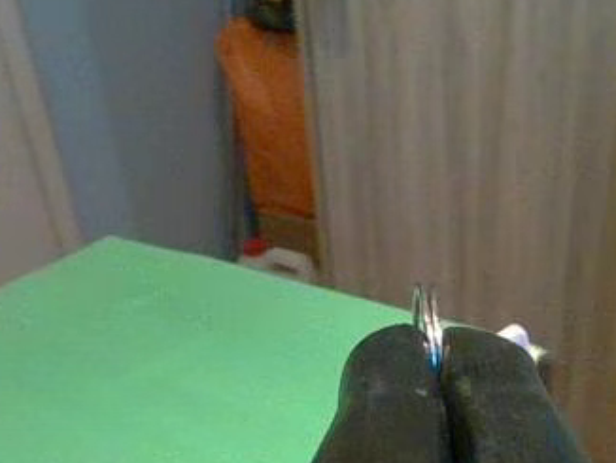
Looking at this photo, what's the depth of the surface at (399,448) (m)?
Approx. 0.065m
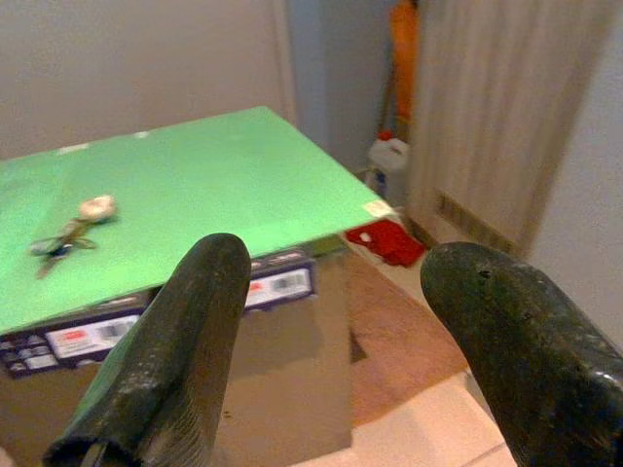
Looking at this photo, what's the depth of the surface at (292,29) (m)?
Approx. 1.010m
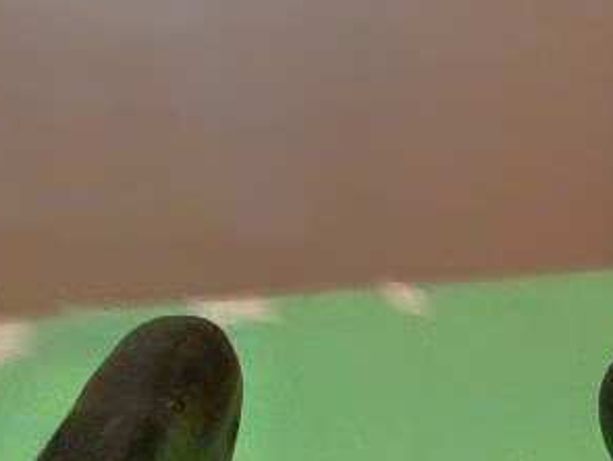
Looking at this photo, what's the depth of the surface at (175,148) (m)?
Approx. 0.884m
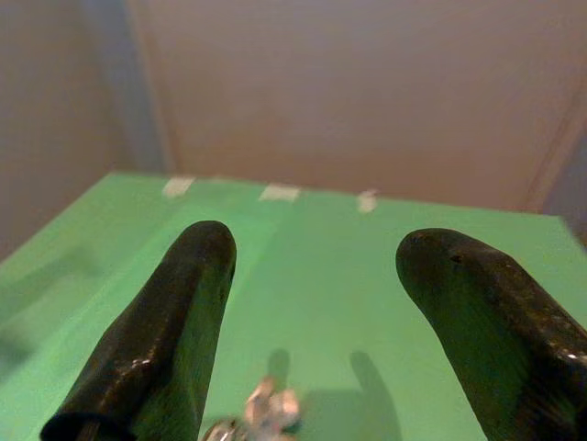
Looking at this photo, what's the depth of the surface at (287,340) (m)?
Approx. 0.287m
